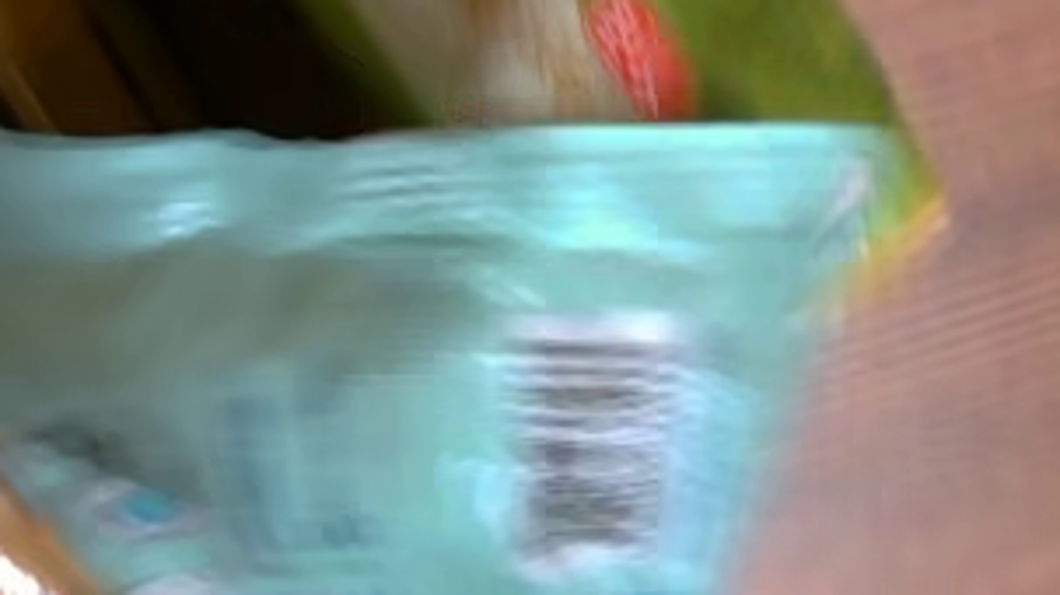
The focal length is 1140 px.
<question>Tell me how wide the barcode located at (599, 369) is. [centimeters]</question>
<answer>My estimate is 1.5 centimeters.</answer>
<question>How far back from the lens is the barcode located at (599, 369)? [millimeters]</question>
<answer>105 millimeters from the camera.</answer>
